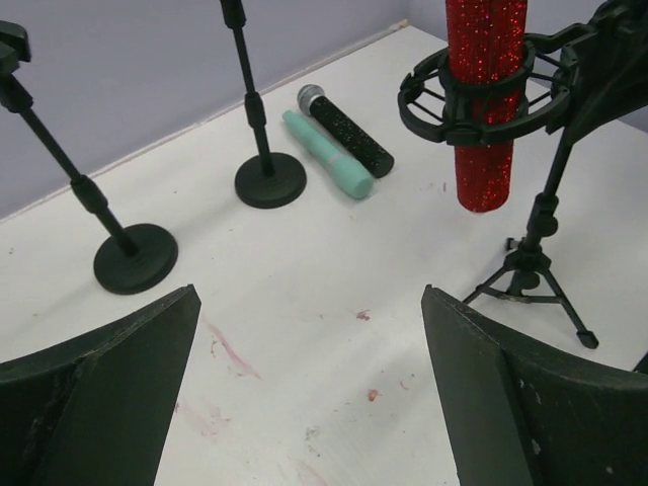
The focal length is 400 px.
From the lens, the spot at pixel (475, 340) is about 10 cm away.
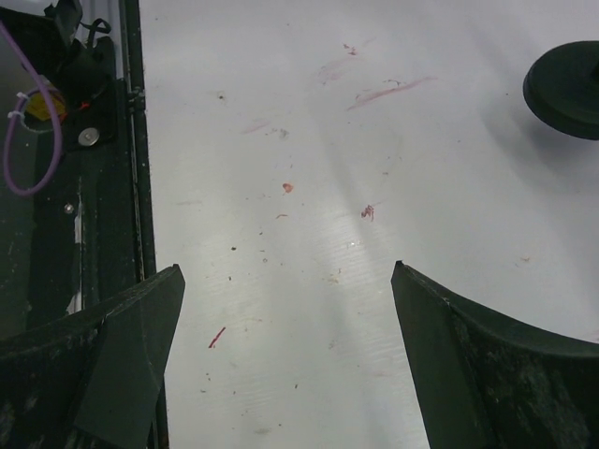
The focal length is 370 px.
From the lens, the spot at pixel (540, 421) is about 6 cm away.
